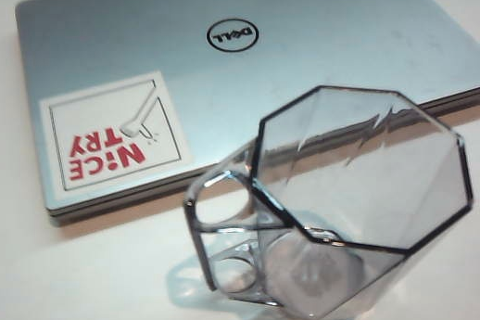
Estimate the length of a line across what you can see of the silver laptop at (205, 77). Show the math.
Actual span ≈ 32.0 cm
Edge pixels: (31, 113), (459, 27)
Span in pixels = √((459 − 31)² + (113 − 27)²) = 437 px
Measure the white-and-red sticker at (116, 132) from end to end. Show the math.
Actual span ≈ 8.8 cm
Edge pixels: (47, 150), (176, 118)
Span in pixels = √((176 − 47)² + (150 − 118)²) = 133 px
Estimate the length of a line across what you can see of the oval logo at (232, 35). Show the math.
Actual span ≈ 3.9 cm
Edge pixels: (207, 35), (258, 35)
Span in pixels = 258 − 207 = 51 px
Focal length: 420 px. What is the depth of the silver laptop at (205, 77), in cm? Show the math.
Distance from the camera = focal length × actual span / span in pixels = 420 × 32.0 / 437 = 30.8 cm
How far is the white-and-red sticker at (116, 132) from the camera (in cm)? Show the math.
Distance from the camera = focal length × actual span / span in pixels = 420 × 8.8 / 133 = 27.8 cm
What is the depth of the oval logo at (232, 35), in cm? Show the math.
Distance from the camera = focal length × actual span / span in pixels = 420 × 3.9 / 51 = 32.1 cm
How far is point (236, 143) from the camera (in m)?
0.271
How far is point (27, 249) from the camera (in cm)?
26.5
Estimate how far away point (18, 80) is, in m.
0.347
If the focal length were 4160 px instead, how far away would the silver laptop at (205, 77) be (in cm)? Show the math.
Distance from the camera = focal length × actual span / span in pixels = 4160 × 32.0 / 437 = 304.6 cm
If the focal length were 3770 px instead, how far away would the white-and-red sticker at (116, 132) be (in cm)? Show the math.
Distance from the camera = focal length × actual span / span in pixels = 3770 × 8.8 / 133 = 249.4 cm
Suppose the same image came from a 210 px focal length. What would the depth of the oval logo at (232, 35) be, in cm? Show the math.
Distance from the camera = focal length × actual span / span in pixels = 210 × 3.9 / 51 = 16.1 cm
